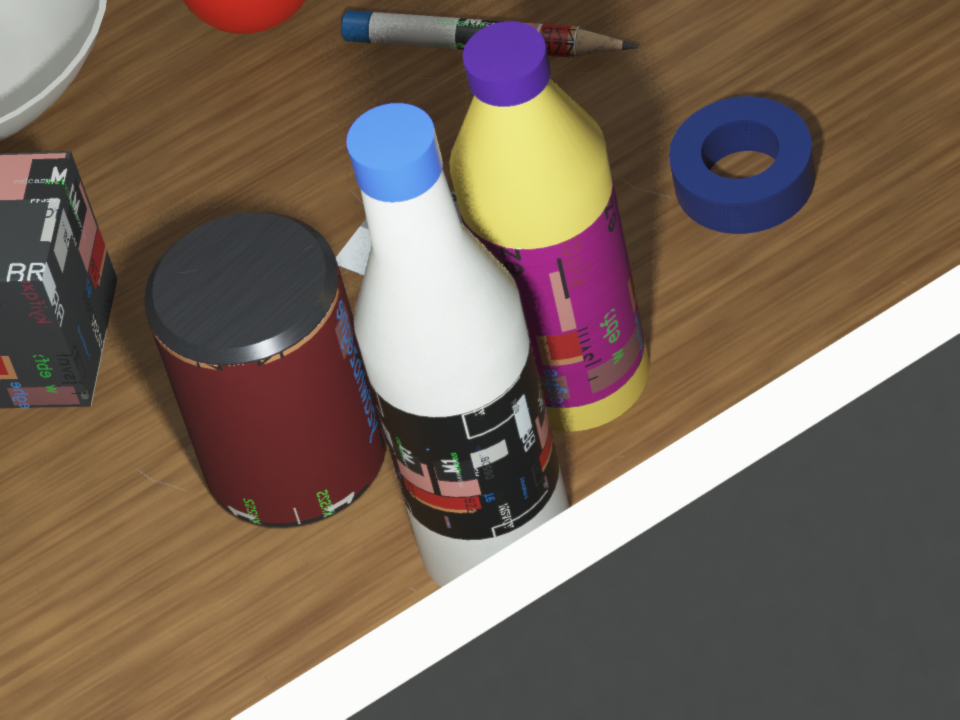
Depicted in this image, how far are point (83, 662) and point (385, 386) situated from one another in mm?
189

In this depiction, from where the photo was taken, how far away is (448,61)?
160.1cm

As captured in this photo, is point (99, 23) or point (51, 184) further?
point (99, 23)

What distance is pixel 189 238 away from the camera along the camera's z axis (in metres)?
1.410

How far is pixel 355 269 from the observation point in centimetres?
153.4

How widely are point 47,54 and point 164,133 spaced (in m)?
0.074

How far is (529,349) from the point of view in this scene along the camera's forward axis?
1345mm

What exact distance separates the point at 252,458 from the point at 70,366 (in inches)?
4.37

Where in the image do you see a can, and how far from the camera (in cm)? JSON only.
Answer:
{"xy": [266, 367], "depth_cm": 137.7}

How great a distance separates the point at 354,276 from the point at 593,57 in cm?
14.8

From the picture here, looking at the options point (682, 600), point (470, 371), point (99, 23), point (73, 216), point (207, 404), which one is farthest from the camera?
point (99, 23)

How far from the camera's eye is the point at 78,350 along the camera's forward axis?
149.4 cm

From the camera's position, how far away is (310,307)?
4.525 ft

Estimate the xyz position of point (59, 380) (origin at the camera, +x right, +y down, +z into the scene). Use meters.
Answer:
(-0.169, 0.008, 1.498)

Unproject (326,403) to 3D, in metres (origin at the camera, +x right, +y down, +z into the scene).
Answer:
(-0.058, 0.016, 1.408)

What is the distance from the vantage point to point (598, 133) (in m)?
1.379

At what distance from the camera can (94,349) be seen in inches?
59.70

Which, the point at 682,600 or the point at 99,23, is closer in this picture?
the point at 682,600
